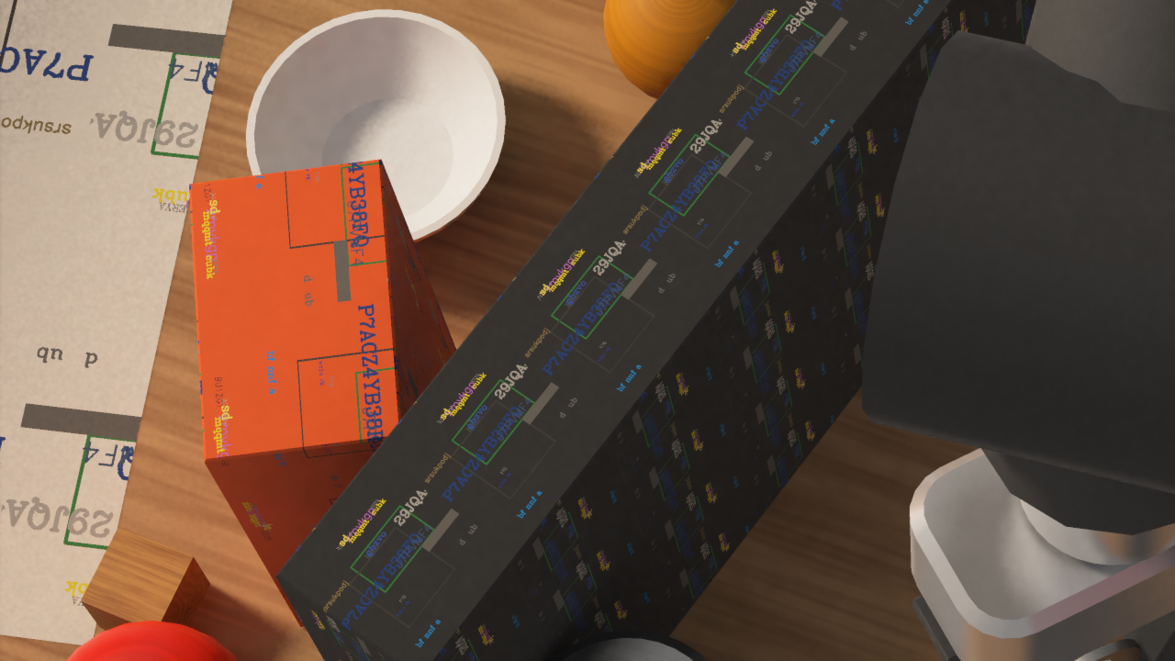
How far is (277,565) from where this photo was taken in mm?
1395

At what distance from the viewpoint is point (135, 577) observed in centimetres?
143.8

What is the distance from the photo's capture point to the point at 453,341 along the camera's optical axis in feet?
4.847

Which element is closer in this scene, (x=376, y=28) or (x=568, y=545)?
(x=568, y=545)

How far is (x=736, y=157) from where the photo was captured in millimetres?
1291

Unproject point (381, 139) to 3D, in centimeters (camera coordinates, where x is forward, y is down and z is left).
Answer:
(151.9, -7.0, 7.6)

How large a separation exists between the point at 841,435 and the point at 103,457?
26.5 cm

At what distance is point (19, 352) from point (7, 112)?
0.319ft

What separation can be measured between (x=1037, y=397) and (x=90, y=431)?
595mm

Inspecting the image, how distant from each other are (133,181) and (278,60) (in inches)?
2.91

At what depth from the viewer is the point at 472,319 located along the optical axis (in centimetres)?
149.2

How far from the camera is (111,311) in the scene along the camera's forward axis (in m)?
1.510

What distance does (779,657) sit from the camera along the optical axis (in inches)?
56.33

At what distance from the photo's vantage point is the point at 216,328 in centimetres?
131.7

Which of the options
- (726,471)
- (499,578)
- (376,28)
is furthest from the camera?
(376,28)

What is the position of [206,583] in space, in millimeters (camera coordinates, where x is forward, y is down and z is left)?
(1461, 89, 134)

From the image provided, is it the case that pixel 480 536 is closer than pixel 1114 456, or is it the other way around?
pixel 1114 456
